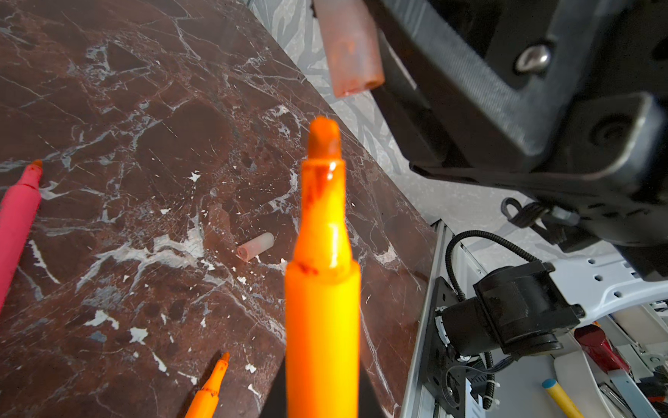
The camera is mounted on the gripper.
[request] How far away does the cap at (350, 44) sit from the point where this was shot, in cm? Round it.
[reply] 7 centimetres
[request] I'd like to know the distance between the point at (41, 118) and the cap at (350, 44). In cm, please. Round it.
[reply] 27 centimetres
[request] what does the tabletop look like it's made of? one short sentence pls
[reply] It looks like dark reddish-brown marble, or a marble-patterned surface, with pale veins.
[request] What's the distance to the point at (34, 182) from the camera position, in cm? Round it.
[reply] 16 centimetres
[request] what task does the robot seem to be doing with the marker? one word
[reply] Capping
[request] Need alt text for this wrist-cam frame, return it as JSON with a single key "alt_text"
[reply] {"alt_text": "Uncapped orange marker held upright in front of a robot wrist camera, with more markers and a loose translucent cap on a dark veined surface and black robot hardware at the right"}
[request] Tell me whether the point at (519, 323) is closer to the camera than the point at (465, 382).
[reply] yes
